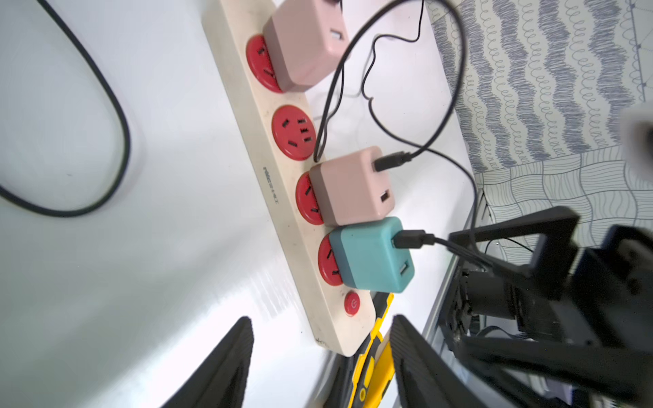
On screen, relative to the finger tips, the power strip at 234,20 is higher.
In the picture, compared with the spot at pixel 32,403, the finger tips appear higher.
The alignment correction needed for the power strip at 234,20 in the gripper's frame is 5.3 cm to the left and 11.6 cm up.
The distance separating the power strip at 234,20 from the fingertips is 16.6 cm.
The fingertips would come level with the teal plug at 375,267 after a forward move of 4.5 cm.
